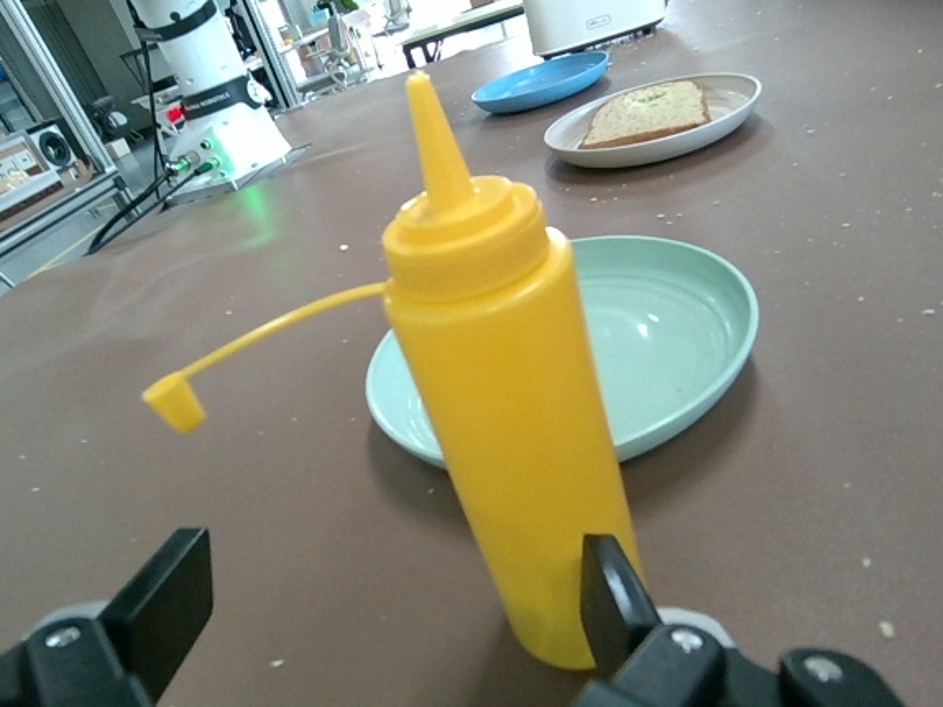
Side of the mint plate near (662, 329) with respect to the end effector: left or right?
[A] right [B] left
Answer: [A]
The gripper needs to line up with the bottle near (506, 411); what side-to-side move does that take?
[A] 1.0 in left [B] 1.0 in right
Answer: [B]
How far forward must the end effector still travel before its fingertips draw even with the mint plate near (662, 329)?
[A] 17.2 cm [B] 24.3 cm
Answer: [A]
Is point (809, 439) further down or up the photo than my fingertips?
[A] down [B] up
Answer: [B]
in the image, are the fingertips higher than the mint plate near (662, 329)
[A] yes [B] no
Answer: [B]
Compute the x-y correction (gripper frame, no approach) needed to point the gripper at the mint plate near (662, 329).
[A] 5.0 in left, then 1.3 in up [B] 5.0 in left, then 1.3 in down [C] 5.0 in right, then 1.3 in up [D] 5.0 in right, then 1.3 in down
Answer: [C]
